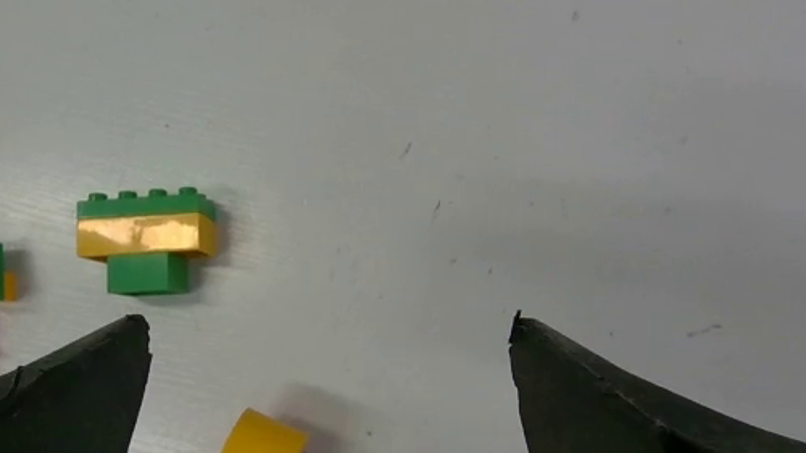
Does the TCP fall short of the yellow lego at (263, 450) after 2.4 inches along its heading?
no
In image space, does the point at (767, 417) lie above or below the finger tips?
The point at (767, 417) appears below the finger tips in the picture.
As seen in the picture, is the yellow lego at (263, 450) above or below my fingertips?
In the picture, the yellow lego at (263, 450) is below the fingertips.
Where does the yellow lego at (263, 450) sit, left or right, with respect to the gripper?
My answer: left.
